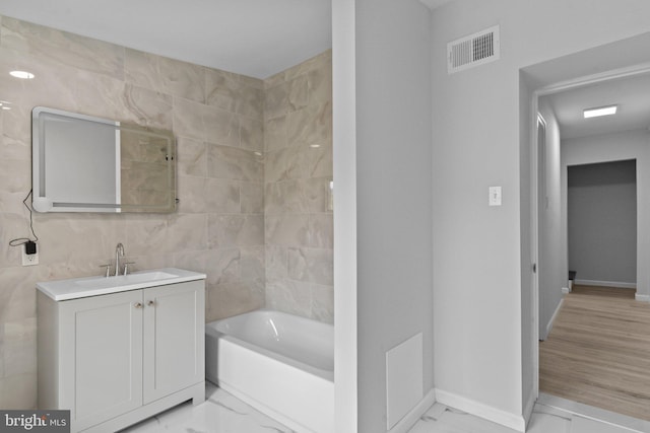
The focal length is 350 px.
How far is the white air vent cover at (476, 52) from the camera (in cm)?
215.8
